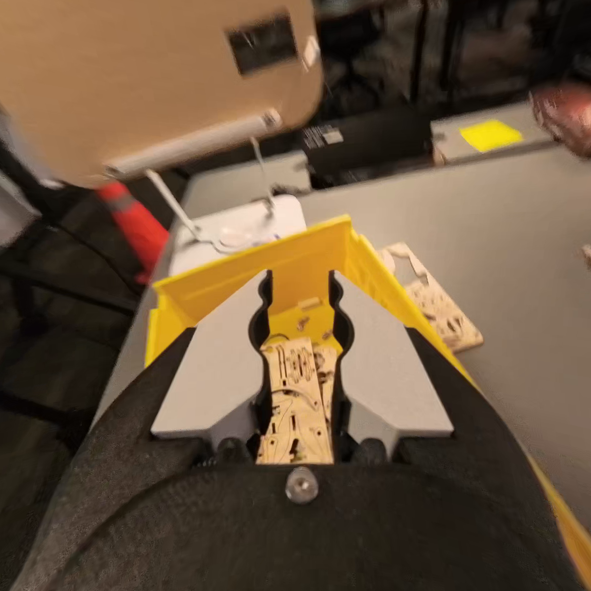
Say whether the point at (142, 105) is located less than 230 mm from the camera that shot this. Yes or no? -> no
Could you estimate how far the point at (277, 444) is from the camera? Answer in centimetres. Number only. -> 24.5
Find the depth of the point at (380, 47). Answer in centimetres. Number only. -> 357.8
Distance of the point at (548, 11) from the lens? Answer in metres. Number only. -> 1.509
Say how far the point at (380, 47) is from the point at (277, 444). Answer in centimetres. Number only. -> 487.6
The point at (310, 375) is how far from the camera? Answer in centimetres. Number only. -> 27.6
